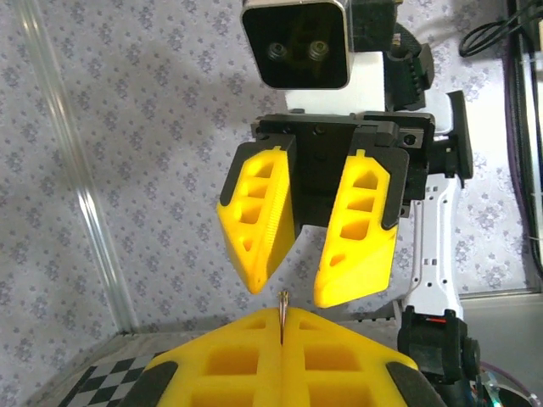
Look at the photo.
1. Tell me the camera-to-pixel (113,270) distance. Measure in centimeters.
91.8
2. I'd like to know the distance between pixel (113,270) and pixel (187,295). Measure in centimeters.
22.1
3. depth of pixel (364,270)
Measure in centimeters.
12.3
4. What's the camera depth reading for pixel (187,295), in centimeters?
89.8
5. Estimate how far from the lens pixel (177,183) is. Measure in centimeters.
83.3
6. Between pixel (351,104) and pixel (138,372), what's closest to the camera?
pixel (351,104)
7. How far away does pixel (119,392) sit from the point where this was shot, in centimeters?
57.4
